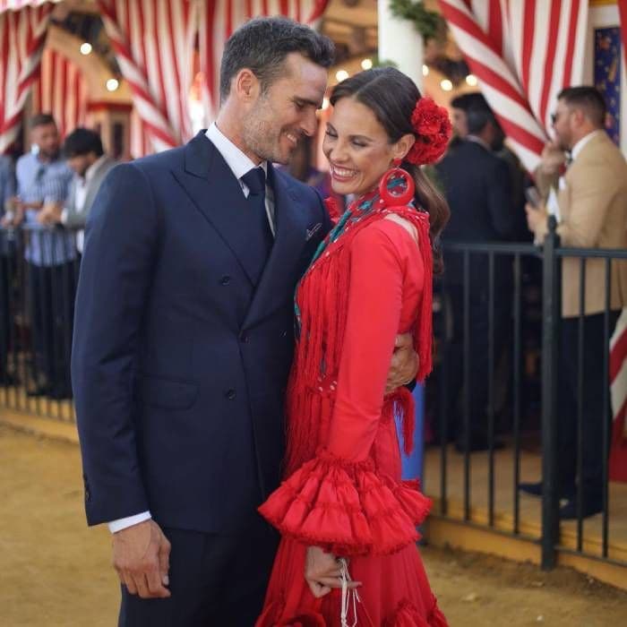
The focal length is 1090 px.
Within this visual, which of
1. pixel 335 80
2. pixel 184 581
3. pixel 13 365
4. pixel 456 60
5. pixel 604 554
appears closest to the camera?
pixel 184 581

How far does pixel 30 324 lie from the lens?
8406 mm

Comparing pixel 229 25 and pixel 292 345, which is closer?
pixel 292 345

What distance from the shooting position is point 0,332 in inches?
333

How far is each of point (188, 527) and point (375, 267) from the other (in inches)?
28.9

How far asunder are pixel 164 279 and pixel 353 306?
429 mm

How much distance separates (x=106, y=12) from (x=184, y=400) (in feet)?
20.9

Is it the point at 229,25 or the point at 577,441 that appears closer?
the point at 577,441

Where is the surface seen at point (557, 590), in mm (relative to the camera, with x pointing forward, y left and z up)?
(4688, -1051, -1194)

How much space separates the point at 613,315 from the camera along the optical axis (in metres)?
5.19

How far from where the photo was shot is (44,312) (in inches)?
309

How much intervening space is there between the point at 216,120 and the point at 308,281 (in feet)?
1.49

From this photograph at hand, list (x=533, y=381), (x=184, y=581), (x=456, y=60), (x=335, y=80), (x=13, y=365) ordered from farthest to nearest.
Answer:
1. (x=335, y=80)
2. (x=456, y=60)
3. (x=13, y=365)
4. (x=533, y=381)
5. (x=184, y=581)

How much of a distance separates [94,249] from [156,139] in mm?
5606

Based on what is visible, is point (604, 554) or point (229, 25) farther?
point (229, 25)

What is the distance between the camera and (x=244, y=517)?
8.45 feet

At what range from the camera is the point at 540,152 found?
557cm

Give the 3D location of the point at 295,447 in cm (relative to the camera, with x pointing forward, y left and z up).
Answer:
(266, 4, -33)

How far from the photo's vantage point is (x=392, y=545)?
2.45 meters

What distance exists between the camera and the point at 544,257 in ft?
15.9

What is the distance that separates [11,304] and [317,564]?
252 inches

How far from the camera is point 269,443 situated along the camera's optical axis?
8.60 ft

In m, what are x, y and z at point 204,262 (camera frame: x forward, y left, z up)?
(2.45, 0.25, 0.11)
